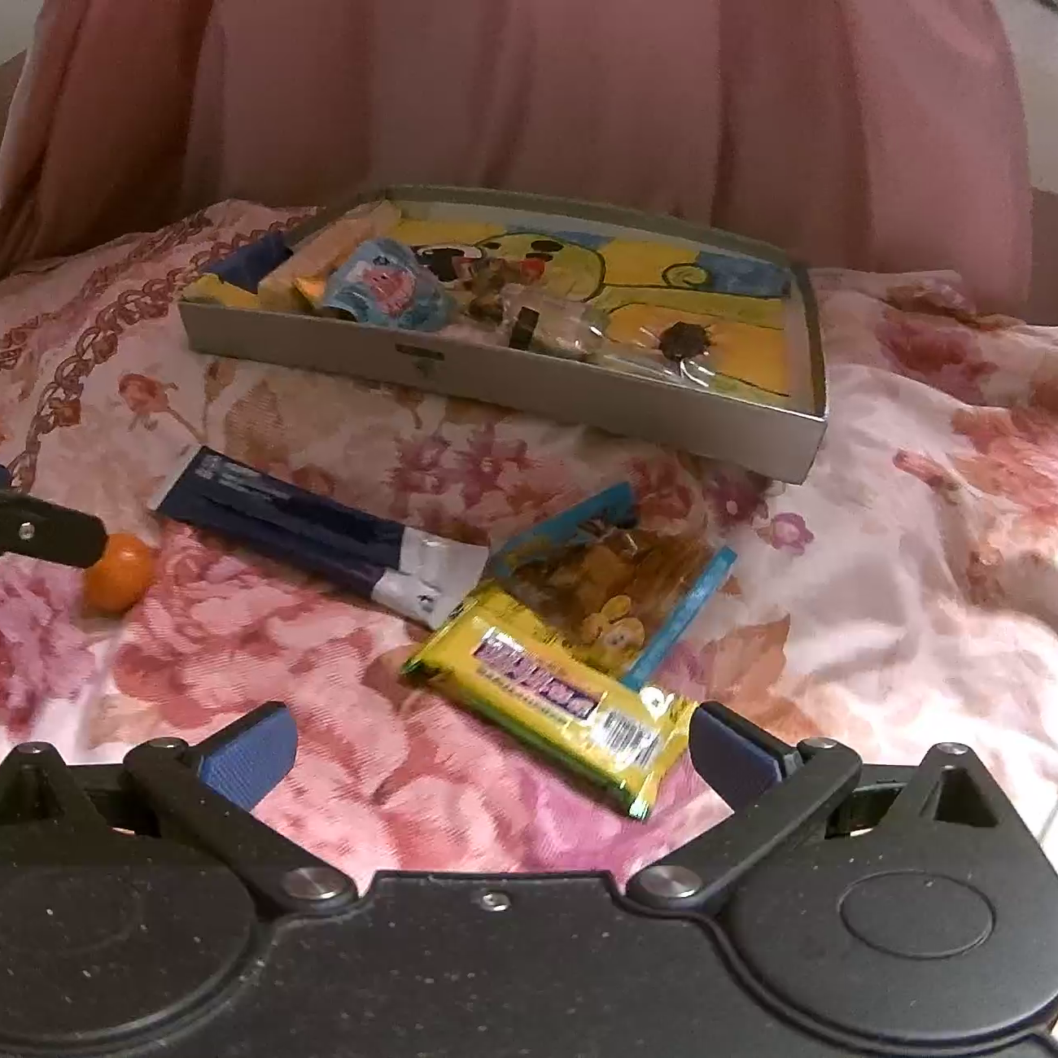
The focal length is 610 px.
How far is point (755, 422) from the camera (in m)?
0.231
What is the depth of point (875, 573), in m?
0.242
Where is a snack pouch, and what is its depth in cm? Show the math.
Position in the image: (496, 659)
Edge pixels: (446, 623), (672, 765)
Span in the image = sqrt((672 - 446)**2 + (765 - 623)**2) = 267 px
Actual span ~ 10.6 cm
Distance = focal length * actual span / span in the image = 610 * 10.6 / 267 = 24.2 cm
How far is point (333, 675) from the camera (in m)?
0.237
